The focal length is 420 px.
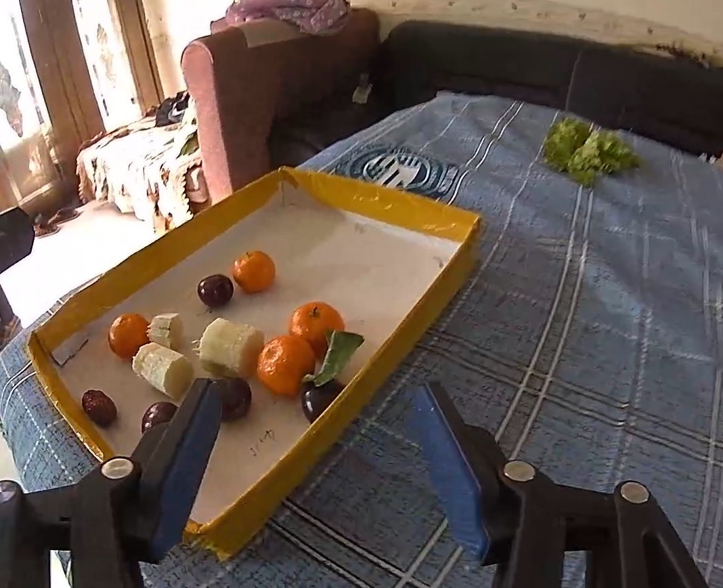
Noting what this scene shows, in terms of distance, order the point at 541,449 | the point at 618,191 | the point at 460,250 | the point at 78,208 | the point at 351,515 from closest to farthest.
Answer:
the point at 351,515 → the point at 541,449 → the point at 460,250 → the point at 618,191 → the point at 78,208

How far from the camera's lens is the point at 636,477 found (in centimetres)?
19.4

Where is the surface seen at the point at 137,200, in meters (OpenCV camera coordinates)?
(-1.139, -0.481, 1.876)

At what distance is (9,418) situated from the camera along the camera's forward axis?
0.229m

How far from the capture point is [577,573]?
158 millimetres

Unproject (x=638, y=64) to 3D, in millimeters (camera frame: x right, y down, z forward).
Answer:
(1036, -801, 1089)

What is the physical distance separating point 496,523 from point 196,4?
10.350ft

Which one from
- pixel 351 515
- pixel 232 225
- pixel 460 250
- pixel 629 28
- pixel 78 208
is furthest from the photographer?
pixel 78 208

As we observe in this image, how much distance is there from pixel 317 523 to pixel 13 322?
2.011 meters

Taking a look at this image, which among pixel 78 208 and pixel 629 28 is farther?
pixel 78 208

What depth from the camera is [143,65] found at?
263.0 cm

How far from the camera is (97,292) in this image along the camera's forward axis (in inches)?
11.63

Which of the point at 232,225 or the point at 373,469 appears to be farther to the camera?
the point at 232,225

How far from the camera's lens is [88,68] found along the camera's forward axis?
223.4cm

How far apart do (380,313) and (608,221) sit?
0.282m

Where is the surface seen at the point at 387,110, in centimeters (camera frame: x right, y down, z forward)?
(12.3, -76.8, 163.1)

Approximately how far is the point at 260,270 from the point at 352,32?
162.6 cm

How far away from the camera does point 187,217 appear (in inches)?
65.48

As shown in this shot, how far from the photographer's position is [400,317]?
1.018 ft

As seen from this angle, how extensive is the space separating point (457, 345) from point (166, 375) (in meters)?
0.197

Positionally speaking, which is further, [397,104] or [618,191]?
[397,104]

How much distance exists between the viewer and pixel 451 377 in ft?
0.882

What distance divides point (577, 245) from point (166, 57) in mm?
3385
